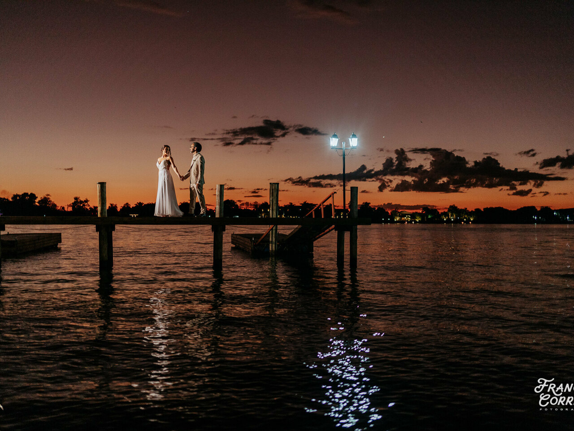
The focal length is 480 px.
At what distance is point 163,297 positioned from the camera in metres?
15.2

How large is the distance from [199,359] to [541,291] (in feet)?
47.0

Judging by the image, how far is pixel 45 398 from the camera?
660 centimetres

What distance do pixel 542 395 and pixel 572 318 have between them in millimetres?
7004

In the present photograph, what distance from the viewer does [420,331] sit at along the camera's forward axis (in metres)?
10.7

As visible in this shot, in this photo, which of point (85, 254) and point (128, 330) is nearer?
point (128, 330)

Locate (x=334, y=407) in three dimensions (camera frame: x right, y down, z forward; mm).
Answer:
(643, 2591, 6461)

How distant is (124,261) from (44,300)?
541 inches

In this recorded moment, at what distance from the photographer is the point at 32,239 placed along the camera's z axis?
33.2 m

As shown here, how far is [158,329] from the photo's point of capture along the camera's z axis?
10710mm

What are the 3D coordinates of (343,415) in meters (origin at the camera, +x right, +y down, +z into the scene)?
(0.73, 2.60, 6.22)

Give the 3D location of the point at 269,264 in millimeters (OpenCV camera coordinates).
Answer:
(-924, 2596, 25547)

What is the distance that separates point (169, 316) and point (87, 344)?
2983 millimetres

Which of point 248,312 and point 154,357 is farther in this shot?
point 248,312

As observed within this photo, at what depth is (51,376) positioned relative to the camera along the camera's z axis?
7456mm

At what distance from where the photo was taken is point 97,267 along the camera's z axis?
24702mm

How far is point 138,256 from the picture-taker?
31.9 meters

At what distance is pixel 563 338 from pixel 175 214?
42.4 ft

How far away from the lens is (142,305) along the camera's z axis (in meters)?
13.9

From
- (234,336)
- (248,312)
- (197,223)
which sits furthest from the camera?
(197,223)

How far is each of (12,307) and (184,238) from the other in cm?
5123

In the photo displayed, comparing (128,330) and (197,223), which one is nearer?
(128,330)

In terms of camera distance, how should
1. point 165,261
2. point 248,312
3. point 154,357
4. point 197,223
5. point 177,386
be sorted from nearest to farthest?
point 177,386
point 154,357
point 248,312
point 197,223
point 165,261
